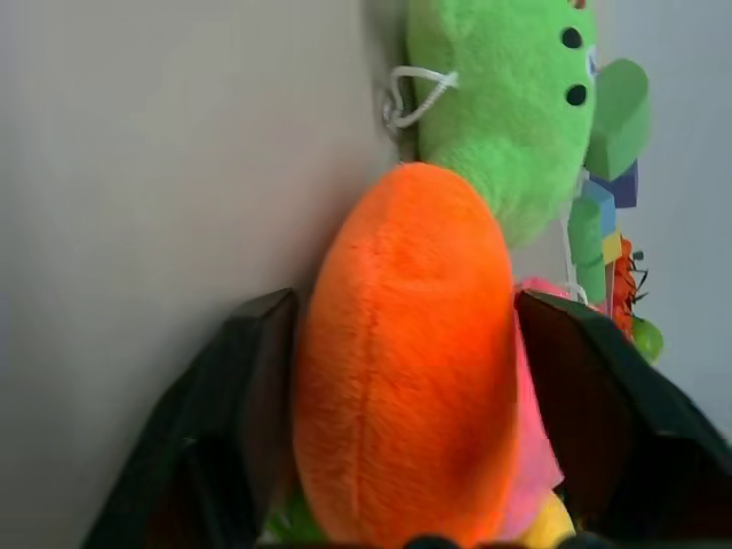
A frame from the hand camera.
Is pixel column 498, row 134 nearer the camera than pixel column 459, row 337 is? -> no
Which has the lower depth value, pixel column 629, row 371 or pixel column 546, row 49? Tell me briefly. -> Pixel column 629, row 371 is in front.
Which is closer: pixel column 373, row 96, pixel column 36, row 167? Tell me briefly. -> Pixel column 36, row 167 is nearer.
